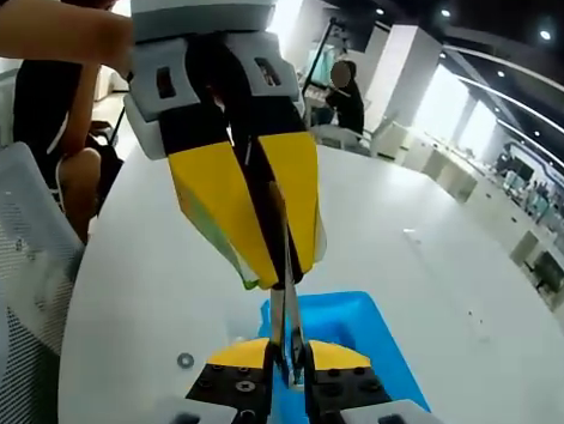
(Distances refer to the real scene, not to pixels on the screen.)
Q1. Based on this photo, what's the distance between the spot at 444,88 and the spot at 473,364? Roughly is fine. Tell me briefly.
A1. 4.97 meters or so.

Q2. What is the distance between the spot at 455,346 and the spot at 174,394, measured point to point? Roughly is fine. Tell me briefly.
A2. Close to 0.38 meters.

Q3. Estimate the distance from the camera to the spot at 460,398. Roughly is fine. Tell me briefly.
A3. Around 0.20 meters.

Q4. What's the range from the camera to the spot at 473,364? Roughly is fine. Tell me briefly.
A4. 0.25 meters or so.

